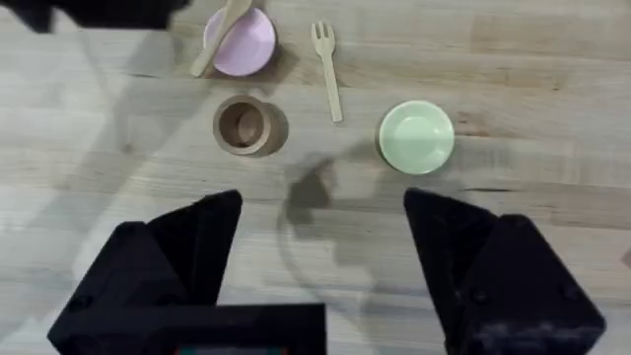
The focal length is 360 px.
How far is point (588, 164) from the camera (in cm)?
39.0
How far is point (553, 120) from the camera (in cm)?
39.2
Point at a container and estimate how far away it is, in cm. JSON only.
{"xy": [243, 124], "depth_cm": 39.0}
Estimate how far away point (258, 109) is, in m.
0.347
